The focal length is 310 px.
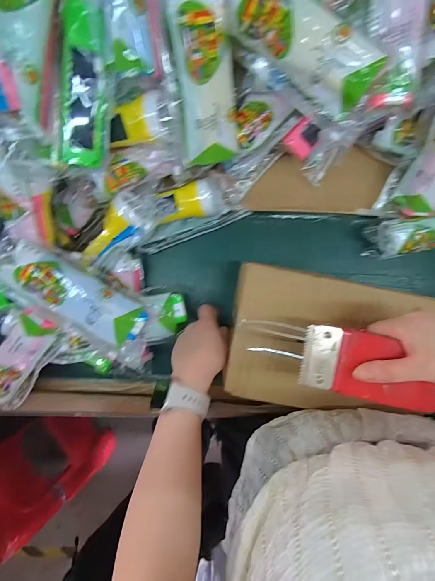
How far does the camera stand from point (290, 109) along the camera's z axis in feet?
1.219

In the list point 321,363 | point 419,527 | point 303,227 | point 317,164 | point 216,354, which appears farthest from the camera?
point 303,227

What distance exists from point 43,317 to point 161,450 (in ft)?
0.747

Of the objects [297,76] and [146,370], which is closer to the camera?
[297,76]

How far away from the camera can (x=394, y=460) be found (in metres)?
0.250

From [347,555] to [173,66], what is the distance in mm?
415

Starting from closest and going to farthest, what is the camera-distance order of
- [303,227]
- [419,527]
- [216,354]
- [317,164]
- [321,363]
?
[419,527] → [321,363] → [216,354] → [317,164] → [303,227]

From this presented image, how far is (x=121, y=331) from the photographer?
40.4 centimetres

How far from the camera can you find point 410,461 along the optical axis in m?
0.250

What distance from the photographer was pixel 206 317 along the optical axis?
0.432 m

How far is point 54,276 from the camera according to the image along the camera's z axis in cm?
37.0

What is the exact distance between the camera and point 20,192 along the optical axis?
0.334 meters

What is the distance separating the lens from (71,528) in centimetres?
132.5

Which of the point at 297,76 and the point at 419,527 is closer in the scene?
the point at 419,527

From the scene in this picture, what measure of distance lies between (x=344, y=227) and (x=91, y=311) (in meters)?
0.390

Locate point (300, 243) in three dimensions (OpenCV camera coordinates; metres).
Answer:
(0.137, -0.076, 0.501)

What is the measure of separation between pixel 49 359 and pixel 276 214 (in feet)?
1.301

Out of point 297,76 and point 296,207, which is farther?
point 296,207

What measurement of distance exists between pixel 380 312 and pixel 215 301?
0.255m

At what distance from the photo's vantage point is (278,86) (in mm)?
345

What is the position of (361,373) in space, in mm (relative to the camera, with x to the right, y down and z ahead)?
(142, 82, 293)

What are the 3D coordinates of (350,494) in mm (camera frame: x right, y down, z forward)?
(92, 141, 205)

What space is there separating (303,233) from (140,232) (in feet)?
0.843
